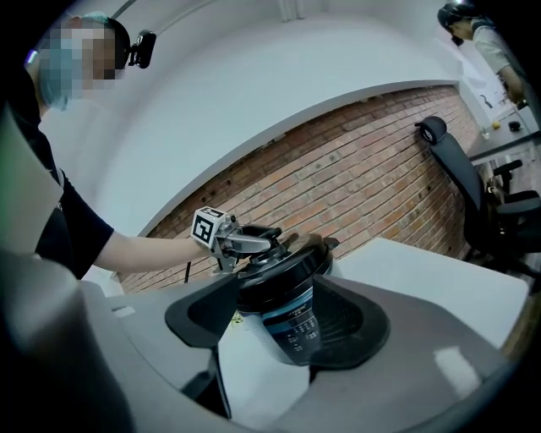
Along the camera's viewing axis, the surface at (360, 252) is 49 cm out.
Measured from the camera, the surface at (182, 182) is 58 cm away.
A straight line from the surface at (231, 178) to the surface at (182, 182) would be 27 cm long.
